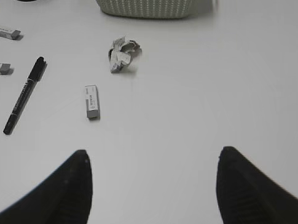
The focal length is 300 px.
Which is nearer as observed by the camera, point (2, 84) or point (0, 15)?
point (2, 84)

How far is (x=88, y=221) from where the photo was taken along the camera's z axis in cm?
33.0

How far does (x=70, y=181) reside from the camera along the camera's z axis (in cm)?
9.4

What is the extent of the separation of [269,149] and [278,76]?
135 millimetres

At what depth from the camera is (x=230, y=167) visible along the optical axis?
0.336 ft

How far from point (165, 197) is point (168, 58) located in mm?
229

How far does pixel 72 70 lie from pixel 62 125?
0.102 metres

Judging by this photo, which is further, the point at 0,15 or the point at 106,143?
the point at 0,15

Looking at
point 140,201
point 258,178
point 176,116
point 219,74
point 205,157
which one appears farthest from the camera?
point 219,74

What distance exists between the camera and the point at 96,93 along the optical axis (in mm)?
427

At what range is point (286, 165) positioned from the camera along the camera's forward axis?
0.366 metres

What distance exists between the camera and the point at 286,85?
17.56 inches

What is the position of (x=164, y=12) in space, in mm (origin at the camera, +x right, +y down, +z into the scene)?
(27, -174, 524)

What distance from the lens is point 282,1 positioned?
573mm

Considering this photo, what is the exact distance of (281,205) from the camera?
7.9 centimetres

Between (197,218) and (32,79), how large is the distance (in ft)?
0.976

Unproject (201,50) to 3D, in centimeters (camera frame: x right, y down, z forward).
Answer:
(8.7, -10.1, 49.2)

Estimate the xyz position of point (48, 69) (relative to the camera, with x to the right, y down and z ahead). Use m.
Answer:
(-0.153, -0.064, 0.466)

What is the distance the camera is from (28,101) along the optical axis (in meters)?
0.430

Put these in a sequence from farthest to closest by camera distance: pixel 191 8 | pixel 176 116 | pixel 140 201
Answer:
pixel 191 8 → pixel 176 116 → pixel 140 201

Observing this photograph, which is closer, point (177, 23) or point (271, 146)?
point (271, 146)

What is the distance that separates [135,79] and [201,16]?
0.195 meters

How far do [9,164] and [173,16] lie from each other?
1.161 ft
